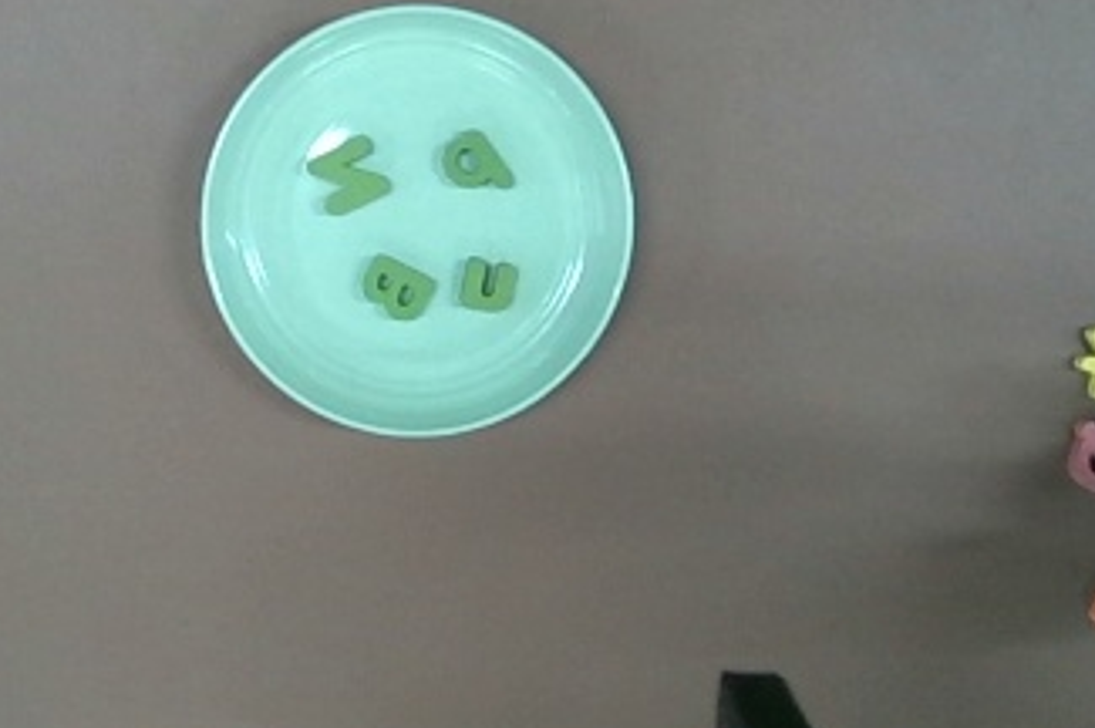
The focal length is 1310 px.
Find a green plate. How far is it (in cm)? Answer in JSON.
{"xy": [416, 190], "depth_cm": 62.3}
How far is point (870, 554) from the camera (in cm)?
65.7
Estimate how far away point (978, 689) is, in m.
0.666
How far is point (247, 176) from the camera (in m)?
0.612
